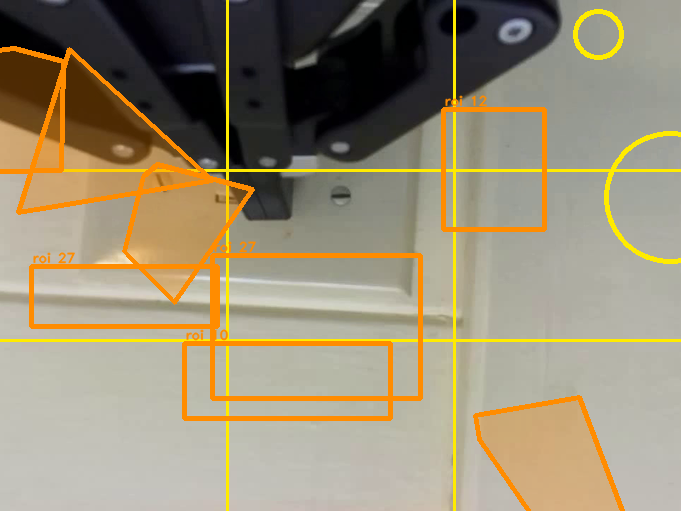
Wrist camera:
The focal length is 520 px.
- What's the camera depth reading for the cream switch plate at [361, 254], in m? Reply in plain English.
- Roughly 0.176 metres from the viewpoint.
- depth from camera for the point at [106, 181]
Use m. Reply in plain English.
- Its depth is about 0.175 metres.
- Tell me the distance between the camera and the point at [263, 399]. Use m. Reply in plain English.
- I'd say 0.178 metres.
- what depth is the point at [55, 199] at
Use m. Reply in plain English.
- About 0.178 metres from the camera.
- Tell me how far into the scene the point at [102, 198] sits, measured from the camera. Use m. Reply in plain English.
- Around 0.175 metres.
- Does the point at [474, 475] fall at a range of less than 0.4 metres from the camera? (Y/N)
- Y
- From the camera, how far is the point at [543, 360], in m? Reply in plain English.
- Around 0.167 metres.
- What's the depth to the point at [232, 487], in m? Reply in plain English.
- It's about 0.177 metres away.
